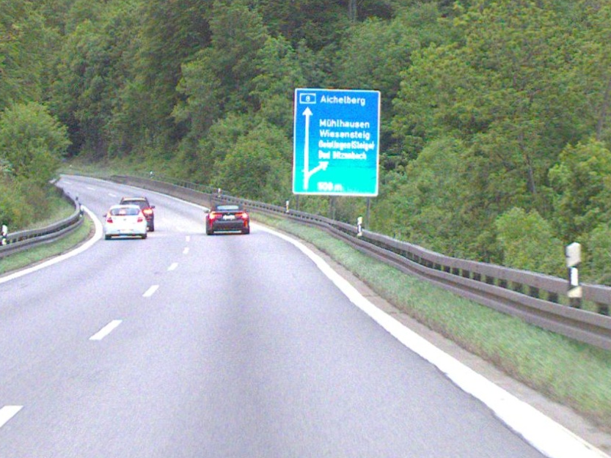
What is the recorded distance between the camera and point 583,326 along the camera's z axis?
25742 mm

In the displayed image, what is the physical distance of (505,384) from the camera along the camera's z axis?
2279 cm

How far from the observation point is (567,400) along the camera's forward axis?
68.8 feet

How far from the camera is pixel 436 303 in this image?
3943 centimetres

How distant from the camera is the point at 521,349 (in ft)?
85.7

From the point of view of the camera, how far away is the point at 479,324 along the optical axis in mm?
32048

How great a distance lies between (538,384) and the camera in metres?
23.0

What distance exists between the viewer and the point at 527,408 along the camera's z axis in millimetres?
19938
